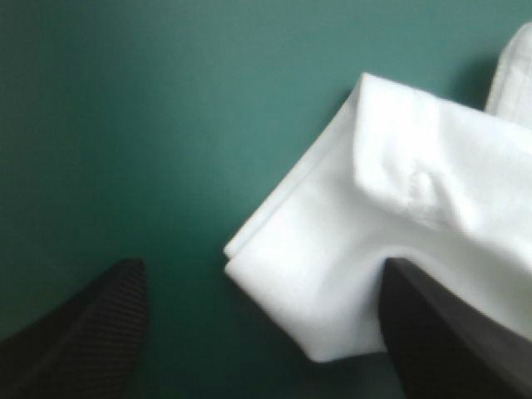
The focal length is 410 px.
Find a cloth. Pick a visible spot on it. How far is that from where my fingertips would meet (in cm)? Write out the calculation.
Where the fingertips would meet: pixel (268, 286), depth: about 12.0 cm
Cloth: pixel (307, 228), depth: about 12.4 cm
Forward = object depth - fingertip depth = 12.4 - 12.0 = 0.4 cm
Right of the fingertips: about 1.2 cm
Down from the fingertips: about -1.7 cm
Distance = sqrt(forward^2 + right^2 + down^2) = sqrt(0.4^2 + 1.2^2 + (-1.7)^2) = 2.1 cm
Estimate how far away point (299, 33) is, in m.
0.145
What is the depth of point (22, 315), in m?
0.125
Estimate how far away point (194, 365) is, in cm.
12.6
